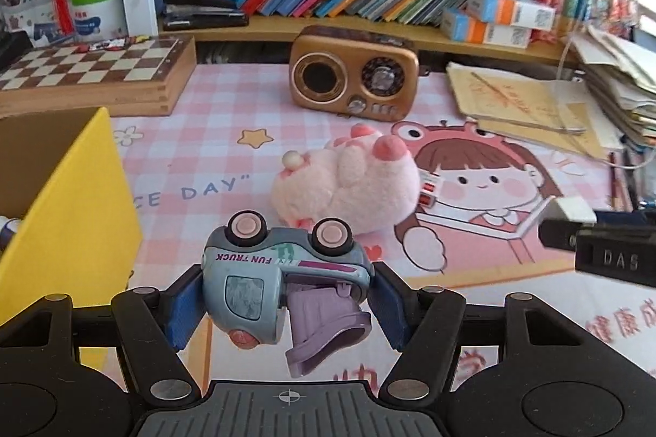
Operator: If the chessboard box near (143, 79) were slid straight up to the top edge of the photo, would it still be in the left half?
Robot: yes
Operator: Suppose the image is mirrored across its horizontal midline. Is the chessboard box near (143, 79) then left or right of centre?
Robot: left
